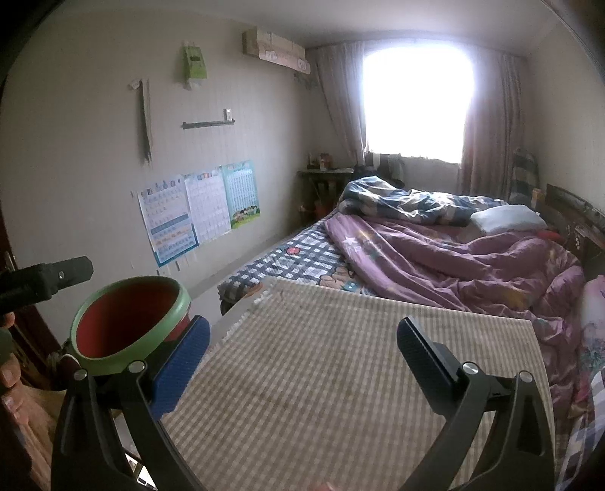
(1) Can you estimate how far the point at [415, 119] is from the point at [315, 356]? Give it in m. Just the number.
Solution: 2.77
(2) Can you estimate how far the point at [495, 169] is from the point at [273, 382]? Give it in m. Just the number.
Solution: 2.83
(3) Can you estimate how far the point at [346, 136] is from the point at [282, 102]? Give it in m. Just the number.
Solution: 0.87
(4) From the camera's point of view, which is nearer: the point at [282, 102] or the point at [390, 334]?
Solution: point at [390, 334]
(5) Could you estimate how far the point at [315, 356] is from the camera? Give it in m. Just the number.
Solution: 0.28
